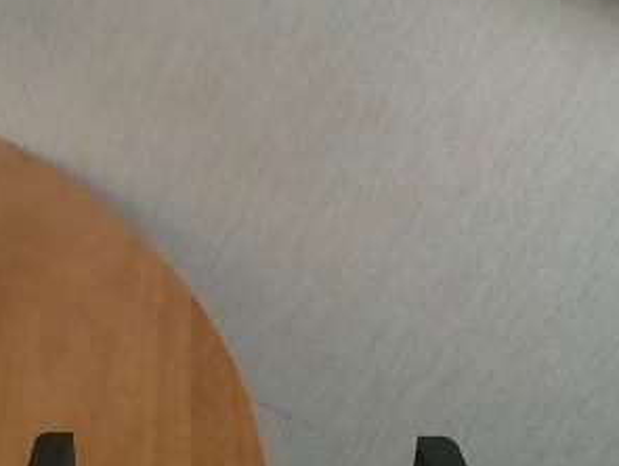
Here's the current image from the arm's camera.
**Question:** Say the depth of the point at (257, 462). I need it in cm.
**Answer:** 38.5

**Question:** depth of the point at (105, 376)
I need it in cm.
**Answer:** 39.3

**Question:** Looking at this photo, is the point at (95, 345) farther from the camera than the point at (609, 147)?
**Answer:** No

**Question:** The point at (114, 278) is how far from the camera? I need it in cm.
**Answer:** 47.2

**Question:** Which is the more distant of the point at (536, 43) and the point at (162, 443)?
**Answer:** point at (536, 43)

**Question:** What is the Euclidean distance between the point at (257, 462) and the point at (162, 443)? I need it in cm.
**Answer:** 4.6

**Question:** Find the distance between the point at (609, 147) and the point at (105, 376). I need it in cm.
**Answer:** 32.8

